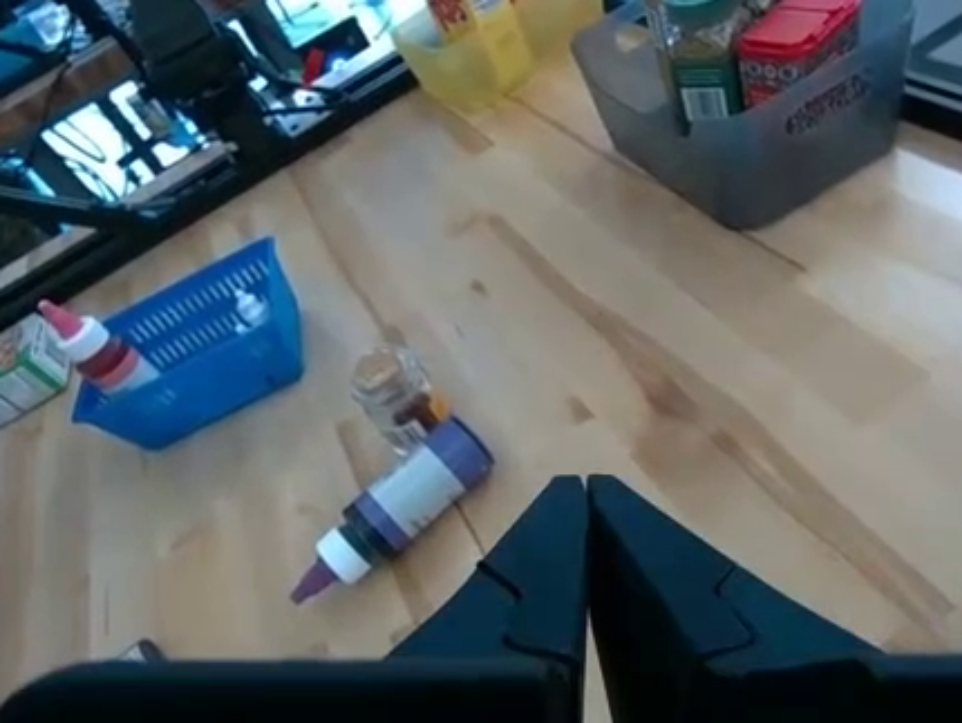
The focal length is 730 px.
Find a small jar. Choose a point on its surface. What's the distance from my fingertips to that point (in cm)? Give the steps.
Where the fingertips would meet: pixel (603, 518), depth ~ 10.9 cm
Small jar: pixel (406, 406), depth ~ 38.8 cm
Forward = object depth - fingertip depth = 38.8 - 10.9 = 27.9 cm
Right of the fingertips ~ -7.9 cm
Down from the fingertips ~ -1.2 cm
Total distance = sqrt(forward**2 + right**2 + down**2) = sqrt(27.9**2 + (-7.9)**2 + (-1.2)**2) = 29.0 cm
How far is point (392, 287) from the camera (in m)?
0.54
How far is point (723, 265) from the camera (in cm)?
42.7
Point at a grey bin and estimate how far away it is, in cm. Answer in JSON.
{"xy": [752, 162], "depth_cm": 39.7}
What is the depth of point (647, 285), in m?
0.44
